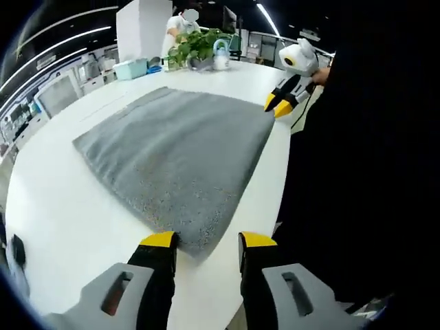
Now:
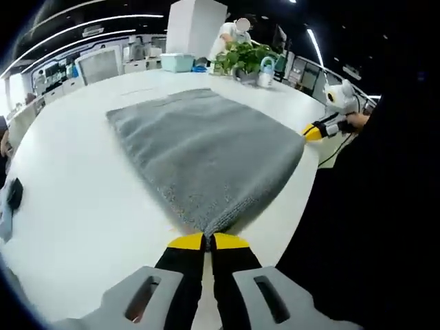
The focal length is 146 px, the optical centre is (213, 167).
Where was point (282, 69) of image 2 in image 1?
[237, 48]
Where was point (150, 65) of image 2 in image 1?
[108, 79]
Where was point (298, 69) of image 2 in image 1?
[254, 44]
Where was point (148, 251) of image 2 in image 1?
hidden
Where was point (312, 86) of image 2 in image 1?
[272, 57]
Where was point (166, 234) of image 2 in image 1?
hidden
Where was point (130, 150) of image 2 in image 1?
[99, 172]
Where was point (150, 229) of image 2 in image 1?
[134, 244]
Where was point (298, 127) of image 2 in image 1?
[262, 100]
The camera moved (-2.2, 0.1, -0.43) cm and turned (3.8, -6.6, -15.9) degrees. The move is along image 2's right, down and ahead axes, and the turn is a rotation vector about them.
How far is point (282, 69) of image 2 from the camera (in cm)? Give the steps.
Same point in image 1: (237, 48)
Lens distortion: too large to triangulate
Estimated depth ≈ 156.2 cm
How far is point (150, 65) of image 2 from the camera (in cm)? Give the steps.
Same point in image 1: (108, 79)
Lens distortion: too large to triangulate
Estimated depth ≈ 211.6 cm
